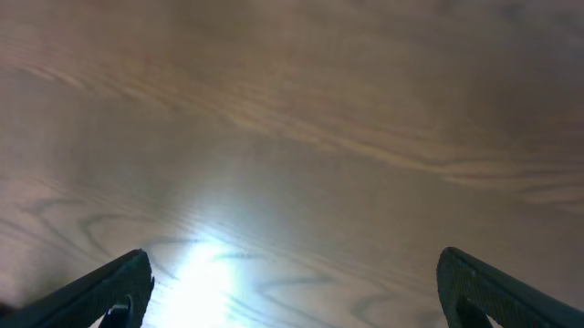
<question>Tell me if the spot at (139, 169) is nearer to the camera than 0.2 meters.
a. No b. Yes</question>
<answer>a.</answer>
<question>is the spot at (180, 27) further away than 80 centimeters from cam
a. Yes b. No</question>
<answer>b.</answer>
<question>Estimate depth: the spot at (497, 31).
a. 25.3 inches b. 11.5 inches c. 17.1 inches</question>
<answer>c.</answer>
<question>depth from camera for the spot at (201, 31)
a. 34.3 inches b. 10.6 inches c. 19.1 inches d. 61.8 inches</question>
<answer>c.</answer>
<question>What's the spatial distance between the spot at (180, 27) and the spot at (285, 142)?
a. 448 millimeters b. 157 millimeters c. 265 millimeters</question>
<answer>c.</answer>
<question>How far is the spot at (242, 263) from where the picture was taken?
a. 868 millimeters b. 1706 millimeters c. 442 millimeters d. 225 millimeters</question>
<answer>c.</answer>
